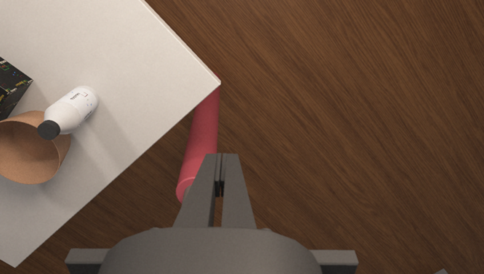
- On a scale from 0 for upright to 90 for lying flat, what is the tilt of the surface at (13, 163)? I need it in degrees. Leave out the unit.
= 9
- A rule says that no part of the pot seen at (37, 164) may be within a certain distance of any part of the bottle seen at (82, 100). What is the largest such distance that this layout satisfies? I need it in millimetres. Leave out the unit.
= 37
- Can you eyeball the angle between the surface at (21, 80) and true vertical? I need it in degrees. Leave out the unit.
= 0
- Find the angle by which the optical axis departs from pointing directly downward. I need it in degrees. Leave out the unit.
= 26
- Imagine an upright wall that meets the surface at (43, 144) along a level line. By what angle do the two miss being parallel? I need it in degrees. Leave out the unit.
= 90
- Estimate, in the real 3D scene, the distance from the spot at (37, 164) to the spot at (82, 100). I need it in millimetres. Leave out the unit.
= 218
